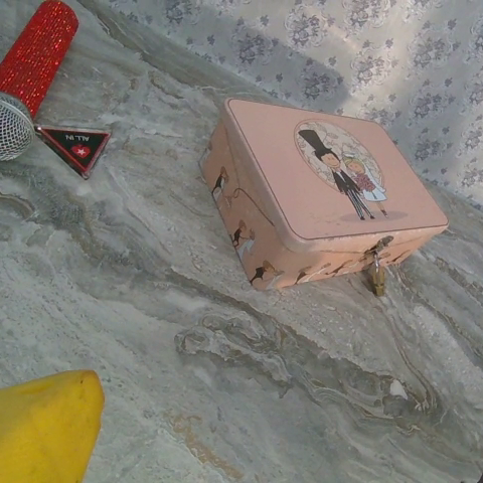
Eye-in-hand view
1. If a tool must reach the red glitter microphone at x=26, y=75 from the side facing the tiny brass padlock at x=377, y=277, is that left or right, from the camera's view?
Right
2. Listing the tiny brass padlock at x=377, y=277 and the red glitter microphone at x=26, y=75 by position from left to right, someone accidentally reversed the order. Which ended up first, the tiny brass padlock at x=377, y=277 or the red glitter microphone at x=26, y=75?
The tiny brass padlock
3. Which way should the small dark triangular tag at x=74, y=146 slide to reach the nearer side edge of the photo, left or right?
Left
